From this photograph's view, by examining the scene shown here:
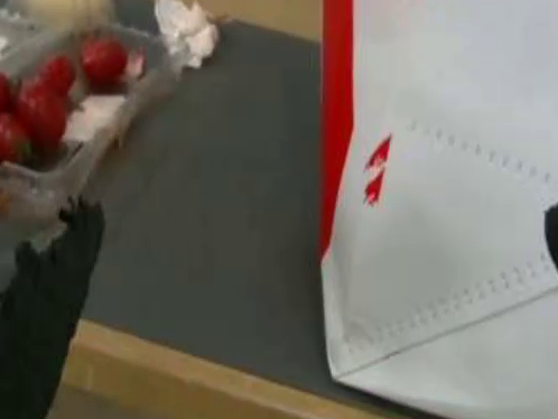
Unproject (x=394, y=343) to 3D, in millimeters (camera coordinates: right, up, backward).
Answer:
(50, -44, -236)

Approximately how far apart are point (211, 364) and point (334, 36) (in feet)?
0.410

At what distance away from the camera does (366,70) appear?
22.0 cm

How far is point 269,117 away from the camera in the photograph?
442 mm

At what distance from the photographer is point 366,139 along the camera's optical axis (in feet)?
0.730

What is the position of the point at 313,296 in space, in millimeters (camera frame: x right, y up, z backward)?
(18, -35, -295)

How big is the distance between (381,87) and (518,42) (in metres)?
0.050

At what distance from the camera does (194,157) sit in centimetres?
37.7

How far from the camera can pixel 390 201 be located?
0.219 meters

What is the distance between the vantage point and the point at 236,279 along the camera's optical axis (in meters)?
0.297

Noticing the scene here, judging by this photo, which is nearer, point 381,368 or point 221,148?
point 381,368

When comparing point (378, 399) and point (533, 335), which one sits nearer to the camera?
point (533, 335)

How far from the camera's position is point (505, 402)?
8.86 inches

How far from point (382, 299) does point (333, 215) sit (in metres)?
0.041

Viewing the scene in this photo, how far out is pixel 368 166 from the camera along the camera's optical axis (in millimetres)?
222

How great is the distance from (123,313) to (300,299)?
91 millimetres

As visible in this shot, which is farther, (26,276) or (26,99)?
(26,99)

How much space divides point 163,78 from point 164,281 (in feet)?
0.583

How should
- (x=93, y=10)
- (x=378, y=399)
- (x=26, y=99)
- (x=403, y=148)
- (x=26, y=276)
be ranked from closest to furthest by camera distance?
(x=26, y=276) → (x=403, y=148) → (x=378, y=399) → (x=26, y=99) → (x=93, y=10)

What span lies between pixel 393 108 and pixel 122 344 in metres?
0.146

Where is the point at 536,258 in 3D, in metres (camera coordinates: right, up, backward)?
(0.096, -0.014, -0.204)

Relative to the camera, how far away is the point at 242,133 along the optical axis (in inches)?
16.25

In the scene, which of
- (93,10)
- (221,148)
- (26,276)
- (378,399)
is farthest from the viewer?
(93,10)
